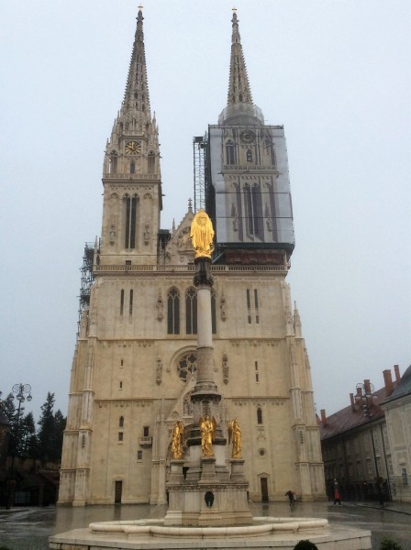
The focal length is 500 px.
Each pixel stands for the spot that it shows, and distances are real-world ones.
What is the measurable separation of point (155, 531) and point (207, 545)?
2792 millimetres

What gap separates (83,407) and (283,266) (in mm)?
20577

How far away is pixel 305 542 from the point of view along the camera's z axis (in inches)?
328

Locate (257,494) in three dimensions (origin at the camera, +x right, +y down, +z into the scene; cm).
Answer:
(388, 1644, 3719)

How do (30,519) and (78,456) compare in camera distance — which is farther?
(78,456)

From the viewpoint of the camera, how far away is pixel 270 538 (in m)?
12.1

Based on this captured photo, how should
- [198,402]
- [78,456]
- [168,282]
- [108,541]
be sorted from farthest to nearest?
[168,282], [78,456], [198,402], [108,541]

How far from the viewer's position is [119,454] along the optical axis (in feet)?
124

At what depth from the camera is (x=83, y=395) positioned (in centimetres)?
3812

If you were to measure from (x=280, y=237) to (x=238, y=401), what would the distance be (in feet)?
55.3

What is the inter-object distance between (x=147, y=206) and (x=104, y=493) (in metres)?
24.6

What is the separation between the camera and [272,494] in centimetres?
3731

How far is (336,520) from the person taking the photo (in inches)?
778

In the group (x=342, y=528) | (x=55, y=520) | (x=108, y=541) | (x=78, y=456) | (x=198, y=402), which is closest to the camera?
(x=108, y=541)

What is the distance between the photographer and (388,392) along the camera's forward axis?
126ft

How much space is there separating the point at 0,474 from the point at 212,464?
31.6 m

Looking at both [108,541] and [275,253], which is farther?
[275,253]

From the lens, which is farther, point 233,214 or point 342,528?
point 233,214

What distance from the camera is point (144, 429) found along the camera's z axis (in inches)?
1510

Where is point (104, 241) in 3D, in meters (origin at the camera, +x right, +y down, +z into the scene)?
(-9.11, -3.01, 44.66)

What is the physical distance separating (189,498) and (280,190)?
3901cm

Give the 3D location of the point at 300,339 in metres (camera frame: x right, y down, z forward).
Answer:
(7.95, 5.41, 41.59)

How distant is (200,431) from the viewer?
56.9 ft
